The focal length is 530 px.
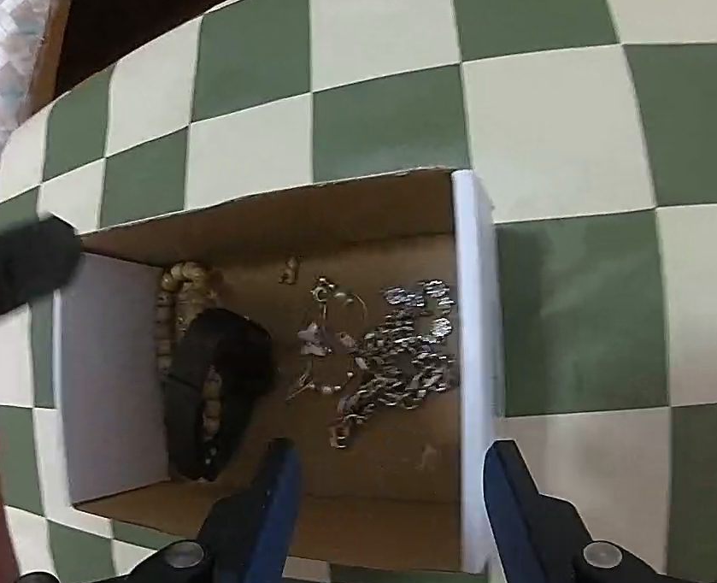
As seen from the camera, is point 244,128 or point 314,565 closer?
point 314,565

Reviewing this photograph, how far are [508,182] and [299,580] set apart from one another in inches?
7.92

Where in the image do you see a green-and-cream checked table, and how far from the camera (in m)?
(653, 123), 0.185 m

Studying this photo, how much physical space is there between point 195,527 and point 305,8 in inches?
9.92

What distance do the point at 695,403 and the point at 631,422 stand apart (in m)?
0.03

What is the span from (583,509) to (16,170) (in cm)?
42.6

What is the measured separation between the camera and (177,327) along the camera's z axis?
0.839 ft

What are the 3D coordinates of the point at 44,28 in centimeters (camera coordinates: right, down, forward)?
(-33.8, -28.3, 43.9)

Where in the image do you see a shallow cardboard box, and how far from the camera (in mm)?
(388, 514), 189 mm

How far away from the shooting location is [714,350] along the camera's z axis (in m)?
0.17

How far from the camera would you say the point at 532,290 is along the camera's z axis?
0.20 m

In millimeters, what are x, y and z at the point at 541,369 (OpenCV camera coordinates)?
(70, 30, 193)

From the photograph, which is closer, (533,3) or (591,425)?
(591,425)

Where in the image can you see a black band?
[217,387]

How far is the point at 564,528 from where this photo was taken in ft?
0.23

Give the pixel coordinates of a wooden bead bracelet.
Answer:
[177,294]

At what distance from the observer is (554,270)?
19.6cm

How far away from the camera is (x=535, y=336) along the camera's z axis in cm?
19.6

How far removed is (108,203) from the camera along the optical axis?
11.38 inches

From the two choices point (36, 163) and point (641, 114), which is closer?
point (641, 114)

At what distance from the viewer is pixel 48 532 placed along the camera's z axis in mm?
291
